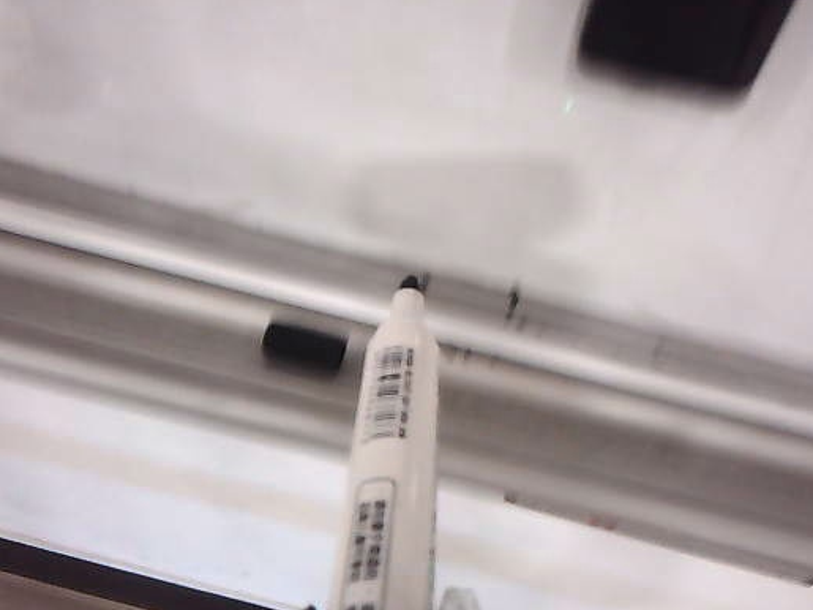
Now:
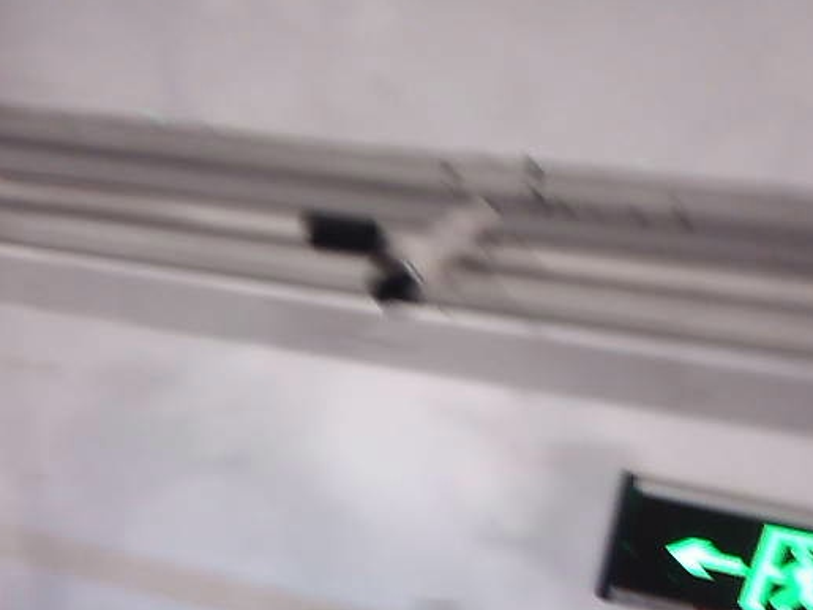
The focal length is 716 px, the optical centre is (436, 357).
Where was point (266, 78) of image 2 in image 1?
[217, 157]
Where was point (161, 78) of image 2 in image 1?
[82, 131]
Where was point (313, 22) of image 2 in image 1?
[280, 114]
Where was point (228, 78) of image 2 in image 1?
[169, 147]
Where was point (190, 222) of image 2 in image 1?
[124, 297]
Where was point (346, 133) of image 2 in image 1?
[311, 226]
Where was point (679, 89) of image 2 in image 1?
[681, 255]
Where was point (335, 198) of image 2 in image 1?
[295, 286]
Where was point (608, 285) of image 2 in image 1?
[576, 420]
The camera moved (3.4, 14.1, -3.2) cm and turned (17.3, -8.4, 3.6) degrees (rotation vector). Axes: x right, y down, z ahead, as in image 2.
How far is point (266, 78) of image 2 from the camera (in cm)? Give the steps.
Match in image 1: (217, 157)
Lens distortion: small
With the camera's turn undone = (217, 157) rotated by (-17.3, 8.4, -3.6) degrees = (329, 391)
Shift in y = 391 − 78 = 313 px
Pixels from centre = 391 − 357 = 34 px
Depth = (focal length × move down − pixels from centre × move ahead) / shift = (716 × 14.1 − 34 × (-3.2)) / 313 = (10095.6 − (-108.8)) / 313 = 10204.4 / 313 = 32.6 cm
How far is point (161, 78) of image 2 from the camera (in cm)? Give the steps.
Match in image 1: (82, 131)
Lens distortion: small
With the camera's turn undone = (82, 131) rotated by (-17.3, 8.4, -3.6) degrees = (211, 378)
Shift in y = 378 − 78 = 300 px
Pixels from centre = 378 − 357 = 21 px
Depth = (focal length × move down − pixels from centre × move ahead) / shift = (716 × 14.1 − 21 × (-3.2)) / 300 = (10095.6 − (-67.2)) / 300 = 10162.8 / 300 = 33.9 cm
